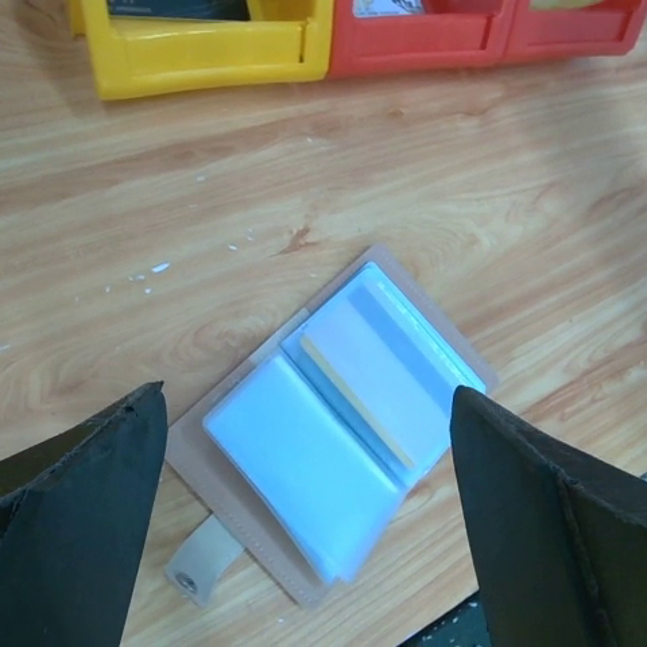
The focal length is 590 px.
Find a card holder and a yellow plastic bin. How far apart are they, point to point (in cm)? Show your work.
Card holder: at (303, 448), depth ≈ 26.3 cm
Yellow plastic bin: at (157, 54), depth ≈ 26.7 cm
Difference across the image ≈ 19.2 cm
Depth difference = 26.7 - 26.3 = 0.4 cm
Distance = sqrt(difference across the image^2 + depth difference^2) = sqrt(19.2^2 + 0.4^2) = 19.2 cm
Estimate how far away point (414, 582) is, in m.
0.285
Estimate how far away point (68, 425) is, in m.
0.252
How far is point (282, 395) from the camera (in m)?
0.268
